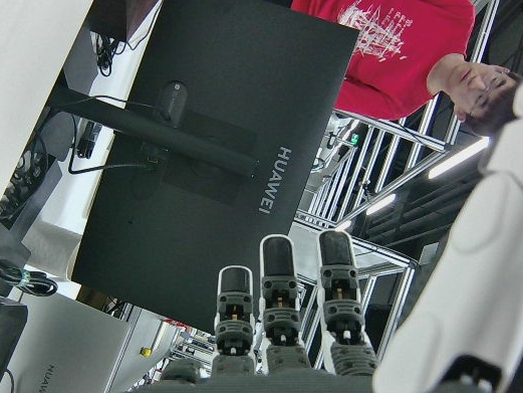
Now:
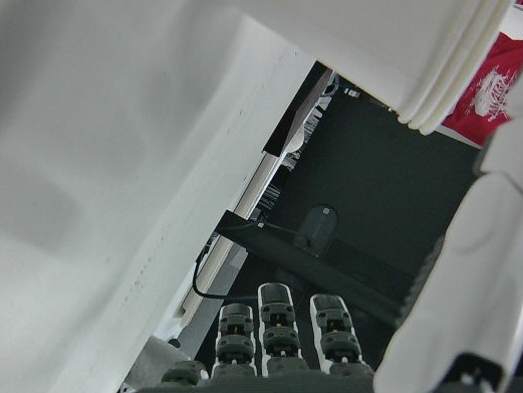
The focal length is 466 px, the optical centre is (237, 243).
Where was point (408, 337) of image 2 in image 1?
on the gripper
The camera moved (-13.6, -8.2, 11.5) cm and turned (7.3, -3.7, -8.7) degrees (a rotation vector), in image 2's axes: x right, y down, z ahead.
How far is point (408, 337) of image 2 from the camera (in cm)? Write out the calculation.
Same point in image 1: it moves with the camera, so can't triangulate
Estimated depth ≈ 8.2 cm
